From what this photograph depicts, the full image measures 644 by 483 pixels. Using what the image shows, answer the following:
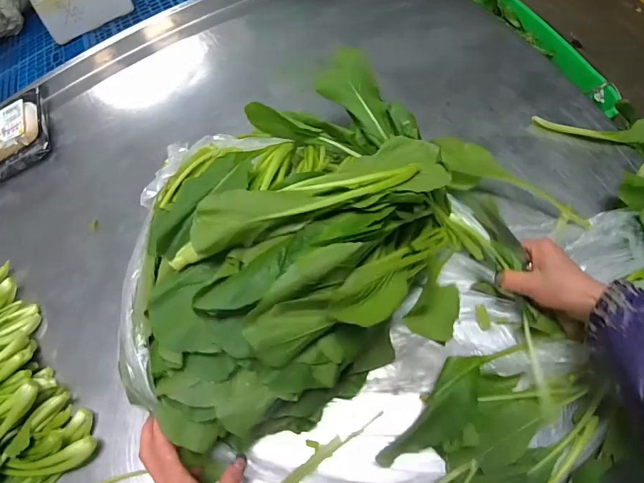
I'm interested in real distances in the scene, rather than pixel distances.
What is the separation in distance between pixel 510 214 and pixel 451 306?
0.258m

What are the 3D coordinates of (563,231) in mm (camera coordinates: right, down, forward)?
(307, -12, 495)

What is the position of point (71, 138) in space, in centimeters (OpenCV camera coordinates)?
(-40.5, -17.3, 62.6)

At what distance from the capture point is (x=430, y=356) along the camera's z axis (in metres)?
0.441

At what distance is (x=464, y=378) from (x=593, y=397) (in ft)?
0.610

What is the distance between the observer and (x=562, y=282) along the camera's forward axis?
0.379 m

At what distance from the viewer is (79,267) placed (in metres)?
0.505

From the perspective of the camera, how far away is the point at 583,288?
0.362 m

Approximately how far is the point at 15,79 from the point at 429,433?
7.096ft

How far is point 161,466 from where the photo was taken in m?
0.334

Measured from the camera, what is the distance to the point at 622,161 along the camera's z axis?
1.803 feet

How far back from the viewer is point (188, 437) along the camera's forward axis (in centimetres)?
34.1

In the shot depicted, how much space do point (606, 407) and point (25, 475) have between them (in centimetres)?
65.8

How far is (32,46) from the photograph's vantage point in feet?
5.641

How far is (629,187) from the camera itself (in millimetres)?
469

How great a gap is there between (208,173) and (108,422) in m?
0.301

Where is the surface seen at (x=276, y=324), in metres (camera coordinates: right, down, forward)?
(-0.032, 0.061, 0.319)
